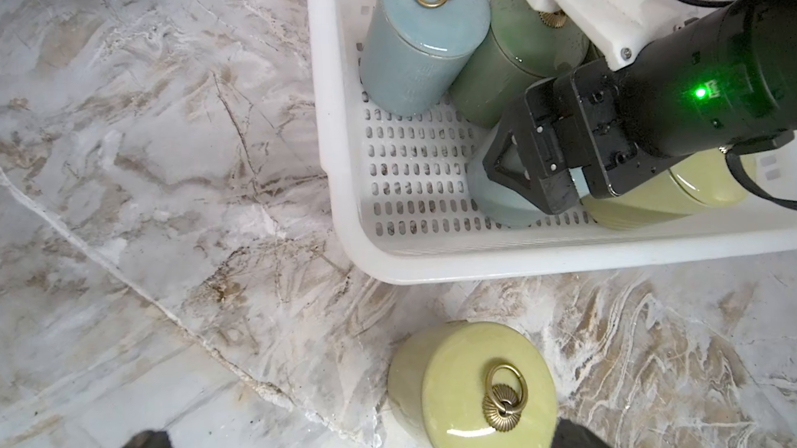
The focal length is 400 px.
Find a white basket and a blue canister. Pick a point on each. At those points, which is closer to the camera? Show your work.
White basket: at (415, 234), depth ≈ 31.8 cm
Blue canister: at (431, 18), depth ≈ 25.6 cm
Compare the depths: 25.6 < 31.8
Closer to the camera: blue canister
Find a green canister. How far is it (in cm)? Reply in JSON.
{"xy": [533, 47], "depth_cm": 27.2}
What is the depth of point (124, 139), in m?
0.298
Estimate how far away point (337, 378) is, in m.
0.285
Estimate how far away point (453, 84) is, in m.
0.341
